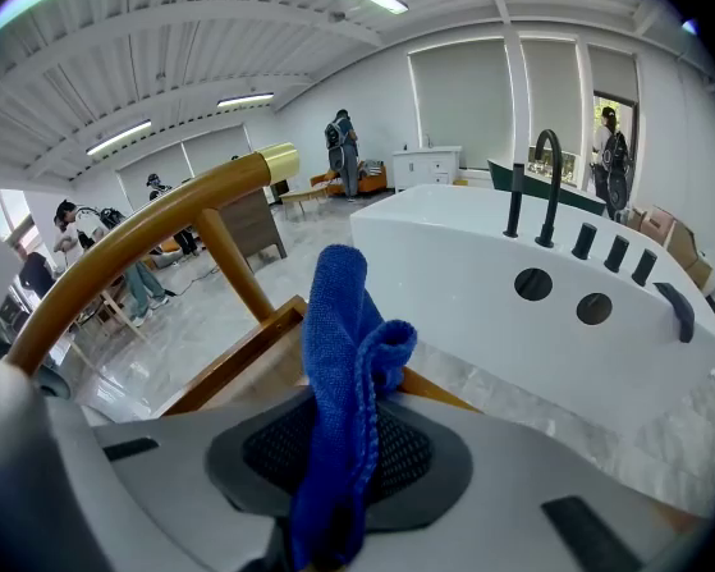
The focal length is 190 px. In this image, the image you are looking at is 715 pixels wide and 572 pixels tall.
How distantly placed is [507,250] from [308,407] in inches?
23.80

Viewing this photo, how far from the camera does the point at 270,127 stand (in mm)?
3900

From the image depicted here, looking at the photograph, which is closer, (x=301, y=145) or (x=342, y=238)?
(x=342, y=238)

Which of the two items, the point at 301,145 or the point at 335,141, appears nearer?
the point at 335,141

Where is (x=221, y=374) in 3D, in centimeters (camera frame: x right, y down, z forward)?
(-11.2, 7.3, 13.0)

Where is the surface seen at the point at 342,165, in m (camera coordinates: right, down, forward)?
(-0.233, -2.061, 3.039)

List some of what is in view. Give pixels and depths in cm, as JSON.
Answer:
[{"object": "cloth", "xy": [344, 378], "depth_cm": 8.7}]

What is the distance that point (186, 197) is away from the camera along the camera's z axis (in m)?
0.092

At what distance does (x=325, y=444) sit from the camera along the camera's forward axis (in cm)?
7.9

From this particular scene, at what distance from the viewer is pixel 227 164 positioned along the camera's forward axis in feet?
0.357

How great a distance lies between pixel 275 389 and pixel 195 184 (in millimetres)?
153

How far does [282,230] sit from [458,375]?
2.875 metres

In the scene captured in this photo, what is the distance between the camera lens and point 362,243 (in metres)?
0.826

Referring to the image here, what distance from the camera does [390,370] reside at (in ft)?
0.305

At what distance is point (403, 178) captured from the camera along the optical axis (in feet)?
9.933

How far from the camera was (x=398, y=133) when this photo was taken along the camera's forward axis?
2964mm

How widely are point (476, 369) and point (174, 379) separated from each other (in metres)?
1.725

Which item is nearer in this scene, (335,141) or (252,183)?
(252,183)
